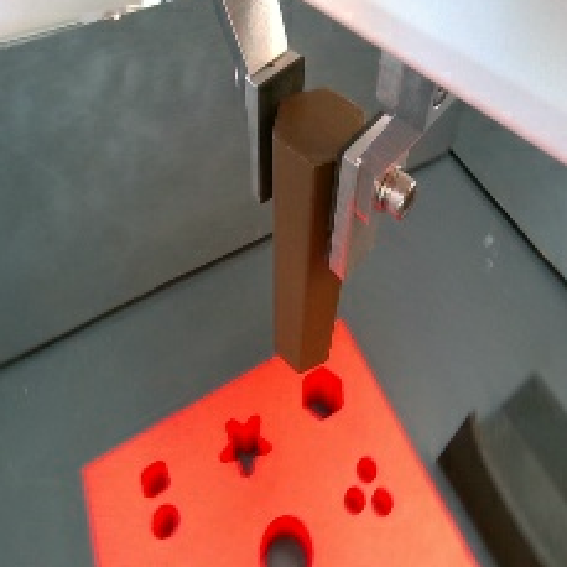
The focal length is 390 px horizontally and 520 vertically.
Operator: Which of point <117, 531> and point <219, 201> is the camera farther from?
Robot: Probably point <219, 201>.
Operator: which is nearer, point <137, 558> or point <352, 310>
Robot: Closer: point <137, 558>
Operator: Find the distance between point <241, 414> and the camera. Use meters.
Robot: 0.310 m.
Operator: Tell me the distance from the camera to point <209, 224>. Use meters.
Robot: Roughly 0.434 m.
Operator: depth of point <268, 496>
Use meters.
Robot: The depth is 0.280 m.
